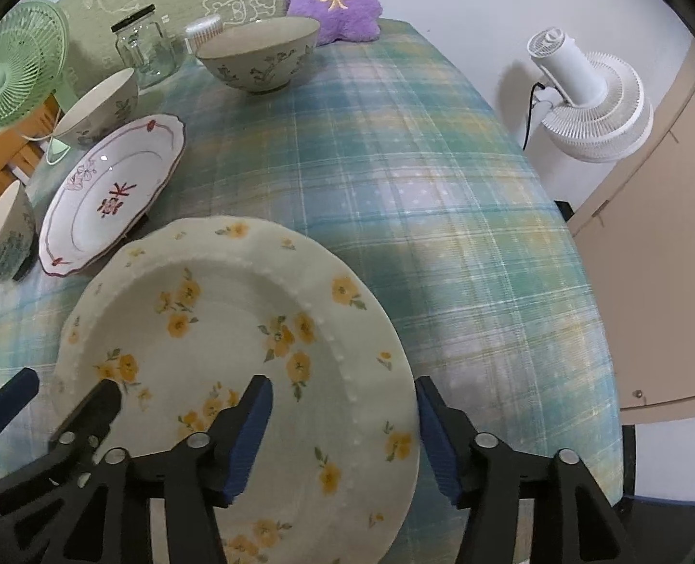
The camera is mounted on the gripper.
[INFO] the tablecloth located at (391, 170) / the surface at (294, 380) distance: 6.3 inches
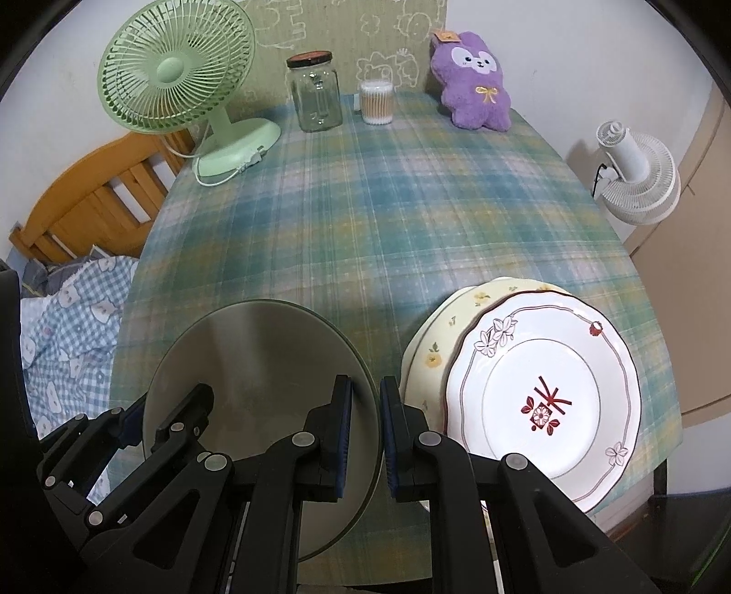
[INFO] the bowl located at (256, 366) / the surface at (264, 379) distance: 0.4 inches
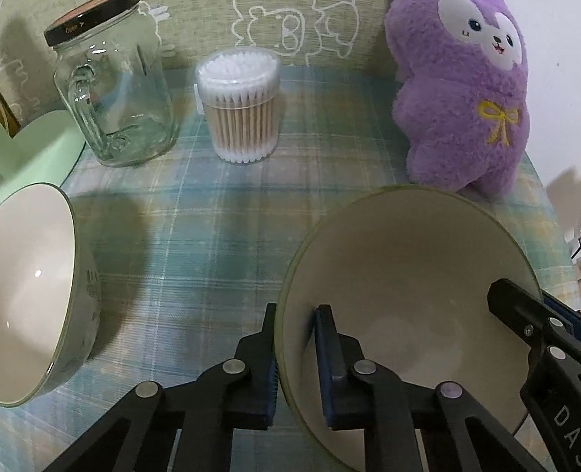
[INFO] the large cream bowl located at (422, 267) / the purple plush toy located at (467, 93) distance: 5.0 inches
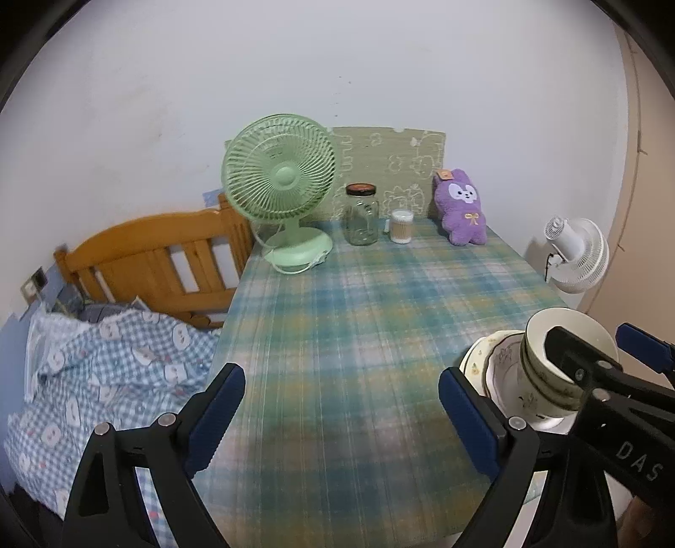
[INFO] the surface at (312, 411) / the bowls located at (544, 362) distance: 10.4 inches
